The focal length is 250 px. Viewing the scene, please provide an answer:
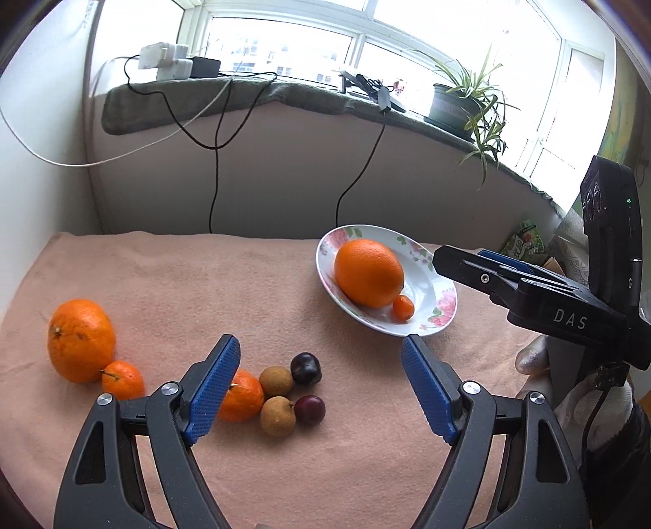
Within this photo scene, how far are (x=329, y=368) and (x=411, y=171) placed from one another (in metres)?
0.418

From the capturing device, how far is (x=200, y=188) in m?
0.377

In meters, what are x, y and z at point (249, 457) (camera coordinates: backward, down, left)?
(-0.136, 0.133, 0.050)

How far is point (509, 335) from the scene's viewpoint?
287mm

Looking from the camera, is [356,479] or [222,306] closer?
[356,479]

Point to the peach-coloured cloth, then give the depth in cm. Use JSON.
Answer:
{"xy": [163, 277], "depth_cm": 23.0}

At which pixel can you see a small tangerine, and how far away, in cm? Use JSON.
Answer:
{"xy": [122, 379], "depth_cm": 12.6}

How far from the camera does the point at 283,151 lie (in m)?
0.375

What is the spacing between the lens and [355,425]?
0.567 feet

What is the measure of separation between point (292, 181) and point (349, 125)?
140 mm

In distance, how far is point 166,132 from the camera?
297 mm

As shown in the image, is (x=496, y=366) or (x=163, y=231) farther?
(x=163, y=231)

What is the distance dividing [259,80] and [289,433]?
0.442 meters

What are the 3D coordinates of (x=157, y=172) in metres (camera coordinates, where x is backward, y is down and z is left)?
(-0.336, -0.167, 0.277)

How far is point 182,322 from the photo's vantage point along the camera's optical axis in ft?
0.662

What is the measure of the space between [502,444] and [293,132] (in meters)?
0.506

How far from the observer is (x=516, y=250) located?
68.1 cm

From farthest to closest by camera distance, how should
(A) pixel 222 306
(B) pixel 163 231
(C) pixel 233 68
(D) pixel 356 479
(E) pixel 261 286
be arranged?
(C) pixel 233 68
(B) pixel 163 231
(E) pixel 261 286
(A) pixel 222 306
(D) pixel 356 479

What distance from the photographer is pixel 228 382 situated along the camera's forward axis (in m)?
0.096
